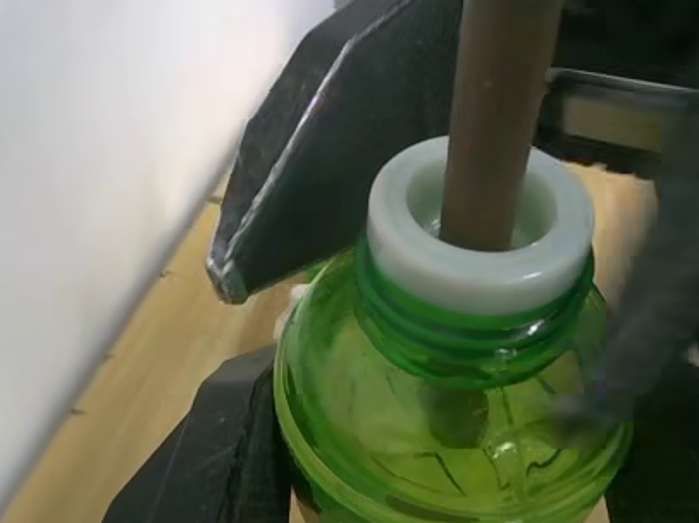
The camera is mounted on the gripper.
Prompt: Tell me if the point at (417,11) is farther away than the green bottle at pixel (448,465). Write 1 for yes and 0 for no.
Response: 1

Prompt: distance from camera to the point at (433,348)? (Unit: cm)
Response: Roughly 6.3 centimeters from the viewpoint.

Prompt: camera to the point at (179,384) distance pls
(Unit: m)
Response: Around 0.313 meters.

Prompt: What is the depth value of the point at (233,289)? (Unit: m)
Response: It's about 0.076 meters away.

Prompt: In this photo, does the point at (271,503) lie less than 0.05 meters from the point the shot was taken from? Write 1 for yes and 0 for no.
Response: 0

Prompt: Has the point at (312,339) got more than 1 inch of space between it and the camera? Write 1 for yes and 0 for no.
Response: 1

